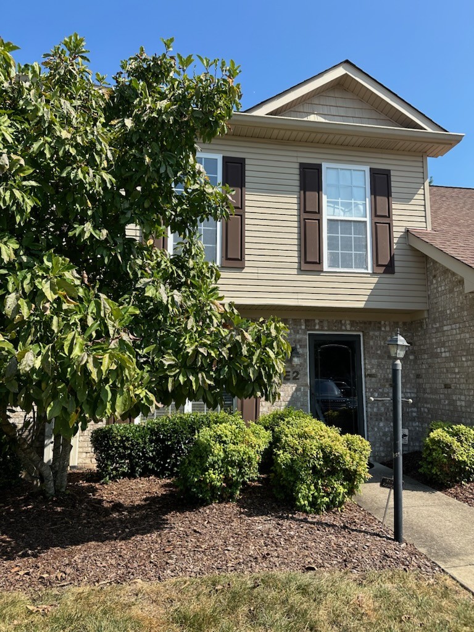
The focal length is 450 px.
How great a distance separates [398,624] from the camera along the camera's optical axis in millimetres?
3137

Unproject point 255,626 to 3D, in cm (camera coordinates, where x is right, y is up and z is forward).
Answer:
(13, -210, 307)

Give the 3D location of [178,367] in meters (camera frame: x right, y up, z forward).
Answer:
(-0.54, -0.48, 4.23)

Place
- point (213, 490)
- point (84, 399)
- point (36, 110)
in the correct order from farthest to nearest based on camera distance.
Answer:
point (213, 490) → point (36, 110) → point (84, 399)

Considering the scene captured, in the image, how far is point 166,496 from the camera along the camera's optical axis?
599 cm

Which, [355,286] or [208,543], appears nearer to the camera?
[208,543]

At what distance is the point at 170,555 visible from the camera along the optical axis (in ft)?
13.4

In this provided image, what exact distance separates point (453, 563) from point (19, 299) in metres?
4.37

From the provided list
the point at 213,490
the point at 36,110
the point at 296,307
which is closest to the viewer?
the point at 36,110

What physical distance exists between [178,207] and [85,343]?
2.74 m

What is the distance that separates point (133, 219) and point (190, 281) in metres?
0.95

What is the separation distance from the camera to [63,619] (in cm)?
306

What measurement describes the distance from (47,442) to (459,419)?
22.2ft

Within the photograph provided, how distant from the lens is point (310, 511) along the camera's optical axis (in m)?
5.22

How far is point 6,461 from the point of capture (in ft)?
21.6

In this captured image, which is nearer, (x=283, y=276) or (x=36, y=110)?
(x=36, y=110)

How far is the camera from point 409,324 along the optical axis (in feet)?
30.2

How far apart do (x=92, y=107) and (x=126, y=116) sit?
0.37 metres

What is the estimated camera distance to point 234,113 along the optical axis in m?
8.12

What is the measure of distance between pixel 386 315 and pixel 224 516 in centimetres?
549

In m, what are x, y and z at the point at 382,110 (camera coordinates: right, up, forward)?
(2.93, 4.14, 9.13)

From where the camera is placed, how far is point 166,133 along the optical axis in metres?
4.66

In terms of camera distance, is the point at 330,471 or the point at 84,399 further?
the point at 330,471
